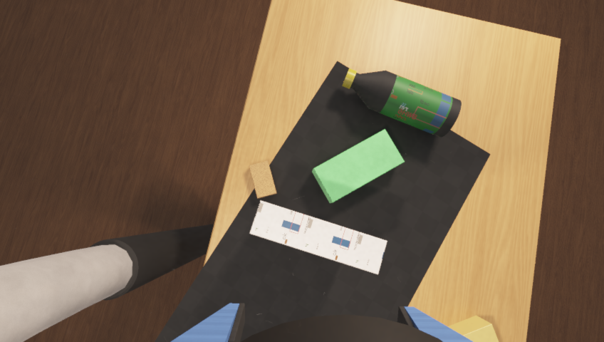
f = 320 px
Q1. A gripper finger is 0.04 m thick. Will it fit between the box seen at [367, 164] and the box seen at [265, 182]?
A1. yes

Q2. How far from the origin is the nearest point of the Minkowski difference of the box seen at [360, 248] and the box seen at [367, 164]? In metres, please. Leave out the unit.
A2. 0.03

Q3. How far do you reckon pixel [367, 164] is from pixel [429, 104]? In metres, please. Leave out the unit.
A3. 0.13

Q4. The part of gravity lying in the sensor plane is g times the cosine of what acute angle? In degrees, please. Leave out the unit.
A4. 82

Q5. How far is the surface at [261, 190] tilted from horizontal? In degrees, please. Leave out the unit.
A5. 0

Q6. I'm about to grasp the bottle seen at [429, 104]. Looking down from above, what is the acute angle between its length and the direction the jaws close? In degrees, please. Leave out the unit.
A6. 21

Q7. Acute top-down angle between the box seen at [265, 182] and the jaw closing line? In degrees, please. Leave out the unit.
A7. 73

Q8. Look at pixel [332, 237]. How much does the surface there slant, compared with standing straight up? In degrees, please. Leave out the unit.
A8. 90

